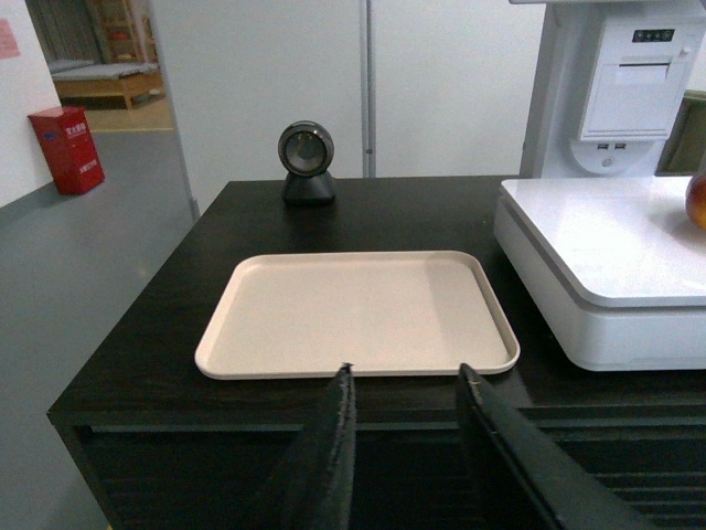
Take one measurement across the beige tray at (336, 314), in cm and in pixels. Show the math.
Actual size ≈ 30.4 cm
Endpoints: (212, 317), (501, 311)
Size in the image = √((501 - 212)² + (317 - 311)²) = 289 px
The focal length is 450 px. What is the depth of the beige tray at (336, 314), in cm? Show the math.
Distance = focal length × actual size / size in the image = 450 × 30.4 / 289 = 47.3 cm
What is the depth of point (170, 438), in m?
0.385
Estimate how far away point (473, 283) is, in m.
0.529
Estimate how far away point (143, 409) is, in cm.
37.8
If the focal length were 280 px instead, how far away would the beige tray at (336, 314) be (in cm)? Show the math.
Distance = focal length × actual size / size in the image = 280 × 30.4 / 289 = 29.5 cm
